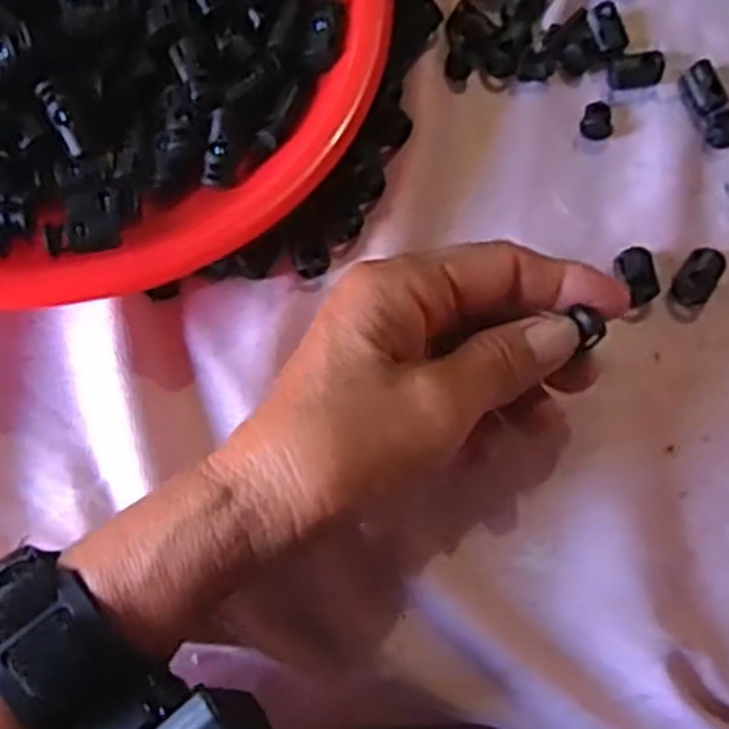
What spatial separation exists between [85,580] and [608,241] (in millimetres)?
240

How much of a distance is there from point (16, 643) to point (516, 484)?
18.1 centimetres

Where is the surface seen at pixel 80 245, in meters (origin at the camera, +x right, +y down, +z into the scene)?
(-0.103, -0.042, 0.311)

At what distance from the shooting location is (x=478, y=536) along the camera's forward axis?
31.6 centimetres

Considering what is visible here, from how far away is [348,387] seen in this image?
250 mm

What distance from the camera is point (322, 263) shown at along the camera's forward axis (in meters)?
0.342

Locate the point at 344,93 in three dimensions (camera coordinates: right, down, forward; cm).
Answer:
(-0.9, -9.9, 33.9)

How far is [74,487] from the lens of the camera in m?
0.306

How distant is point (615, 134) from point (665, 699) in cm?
21.7

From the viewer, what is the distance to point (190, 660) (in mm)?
319

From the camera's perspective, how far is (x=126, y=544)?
237 mm

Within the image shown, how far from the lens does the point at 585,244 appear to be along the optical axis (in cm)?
36.4

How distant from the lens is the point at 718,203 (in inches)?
14.56

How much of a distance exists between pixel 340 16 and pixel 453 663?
24.2 centimetres

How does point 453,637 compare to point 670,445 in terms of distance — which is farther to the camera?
point 670,445

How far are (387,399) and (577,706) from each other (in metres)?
0.135

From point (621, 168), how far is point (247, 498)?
220 millimetres

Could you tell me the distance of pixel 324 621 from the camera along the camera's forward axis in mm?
300

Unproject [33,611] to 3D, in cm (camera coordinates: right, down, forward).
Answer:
(-9.2, 6.9, 22.8)
